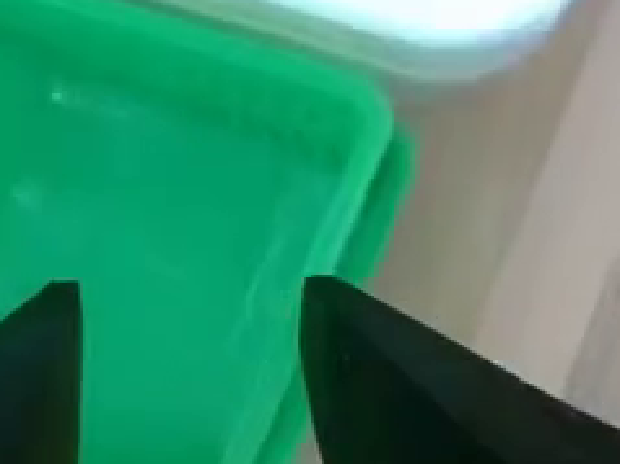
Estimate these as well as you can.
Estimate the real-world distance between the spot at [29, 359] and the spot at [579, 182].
34.2 centimeters
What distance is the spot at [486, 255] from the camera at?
39.1 centimeters
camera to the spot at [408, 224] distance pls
39.4 centimeters
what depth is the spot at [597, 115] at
38.9 centimeters
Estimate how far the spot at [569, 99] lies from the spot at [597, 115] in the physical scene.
1.3 centimeters
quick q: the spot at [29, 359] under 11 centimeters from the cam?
Yes
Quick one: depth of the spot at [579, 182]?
38.9 centimeters
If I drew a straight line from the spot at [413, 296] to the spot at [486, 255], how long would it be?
3.5 centimeters
